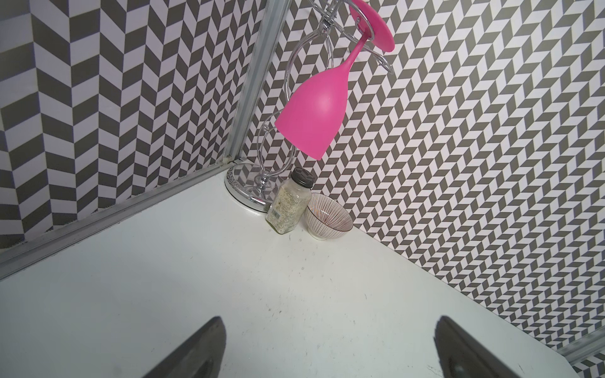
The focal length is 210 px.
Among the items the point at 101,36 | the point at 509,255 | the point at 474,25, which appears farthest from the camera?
the point at 509,255

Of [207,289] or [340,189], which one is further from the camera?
[340,189]

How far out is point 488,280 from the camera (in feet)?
2.12

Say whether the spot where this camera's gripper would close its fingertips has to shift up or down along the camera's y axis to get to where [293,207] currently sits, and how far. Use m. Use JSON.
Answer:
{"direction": "up", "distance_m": 0.049}

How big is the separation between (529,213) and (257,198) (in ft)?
2.23

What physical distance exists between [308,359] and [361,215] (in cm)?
40.1

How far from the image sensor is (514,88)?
0.45 meters

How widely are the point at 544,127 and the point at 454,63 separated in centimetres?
24.4

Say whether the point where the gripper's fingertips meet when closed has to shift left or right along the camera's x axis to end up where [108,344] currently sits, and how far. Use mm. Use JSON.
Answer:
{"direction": "left", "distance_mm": 188}

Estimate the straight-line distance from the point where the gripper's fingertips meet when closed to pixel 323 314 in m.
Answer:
0.25

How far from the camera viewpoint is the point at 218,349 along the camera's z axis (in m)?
0.09

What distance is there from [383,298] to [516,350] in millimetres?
434

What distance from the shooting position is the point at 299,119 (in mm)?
276

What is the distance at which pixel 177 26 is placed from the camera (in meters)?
0.29

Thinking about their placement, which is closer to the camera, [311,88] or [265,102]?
[311,88]

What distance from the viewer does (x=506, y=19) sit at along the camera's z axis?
0.41 meters

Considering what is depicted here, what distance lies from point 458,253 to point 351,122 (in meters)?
0.47

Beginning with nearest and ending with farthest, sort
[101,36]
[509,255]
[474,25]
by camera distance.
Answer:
[101,36], [474,25], [509,255]

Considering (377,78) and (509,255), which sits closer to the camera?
(377,78)

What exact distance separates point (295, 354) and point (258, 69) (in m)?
0.53

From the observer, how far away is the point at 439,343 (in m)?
0.08

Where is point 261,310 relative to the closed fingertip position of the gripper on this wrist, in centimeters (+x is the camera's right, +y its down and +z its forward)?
(-8.2, 7.5, 18.0)

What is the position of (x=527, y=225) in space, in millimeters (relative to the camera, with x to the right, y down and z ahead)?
(538, 43, 566)

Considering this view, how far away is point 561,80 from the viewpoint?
43.6 cm

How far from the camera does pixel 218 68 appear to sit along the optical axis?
0.40 metres

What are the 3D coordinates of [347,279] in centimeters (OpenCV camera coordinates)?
(4.2, 13.1, 40.9)

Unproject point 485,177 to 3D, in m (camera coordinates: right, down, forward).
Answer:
(0.400, -0.071, 0.530)
